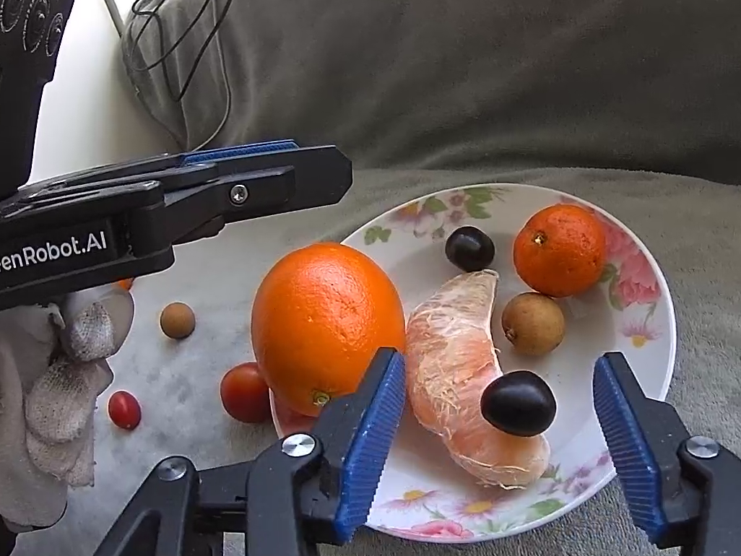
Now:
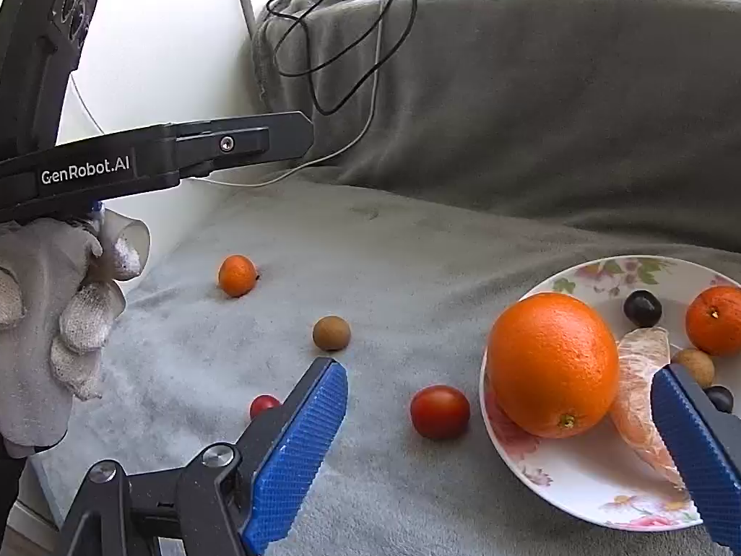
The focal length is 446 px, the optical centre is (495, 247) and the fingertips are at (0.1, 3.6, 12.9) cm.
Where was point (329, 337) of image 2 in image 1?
[175, 325]
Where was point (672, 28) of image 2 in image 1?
out of view
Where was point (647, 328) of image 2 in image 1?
[472, 273]
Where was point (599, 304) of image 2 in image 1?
[420, 251]
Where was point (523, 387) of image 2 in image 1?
[269, 358]
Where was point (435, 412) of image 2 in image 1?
[241, 392]
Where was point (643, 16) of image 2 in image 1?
out of view
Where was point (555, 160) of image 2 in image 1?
[394, 99]
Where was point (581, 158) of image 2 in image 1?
[417, 90]
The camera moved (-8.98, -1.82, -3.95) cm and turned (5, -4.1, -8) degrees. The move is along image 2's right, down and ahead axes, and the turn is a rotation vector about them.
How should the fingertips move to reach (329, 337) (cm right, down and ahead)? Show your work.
Same point in image 1: (175, 325)
Lens distortion: too large to triangulate
Depth by eye: about 28.4 cm
Right of the camera: about -11.3 cm
Down from the camera: about 6.2 cm
Offset = (right, down, depth) - fingertips = (-11.3, 6.2, 28.4) - (0.1, 3.6, 12.9) = (-11.4, 2.6, 15.5) cm
Between the fingers? no
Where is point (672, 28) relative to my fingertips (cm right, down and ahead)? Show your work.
Same point in image 1: out of view, so can't triangulate
Depth by eye: about 26.0 cm
Right of the camera: about 12.0 cm
Down from the camera: about -14.9 cm
Offset = (right, down, depth) - fingertips = (12.0, -14.9, 26.0) - (0.1, 3.6, 12.9) = (11.9, -18.5, 13.1) cm
Between the fingers? no
